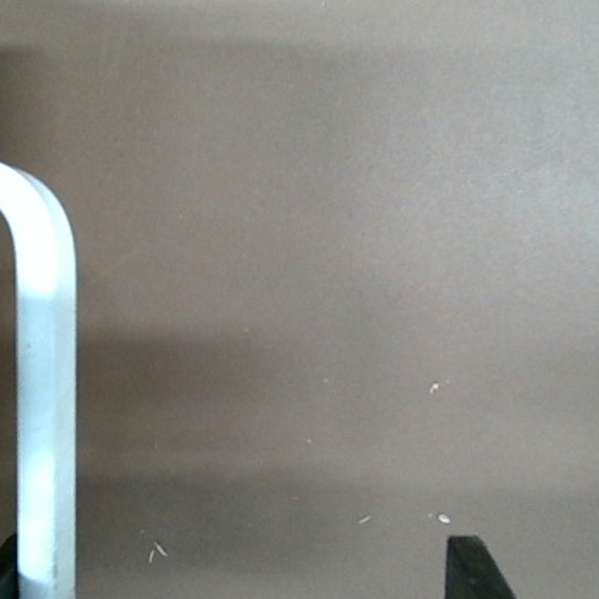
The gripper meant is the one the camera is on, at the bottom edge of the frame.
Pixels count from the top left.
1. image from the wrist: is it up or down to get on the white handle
up
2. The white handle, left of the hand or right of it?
left
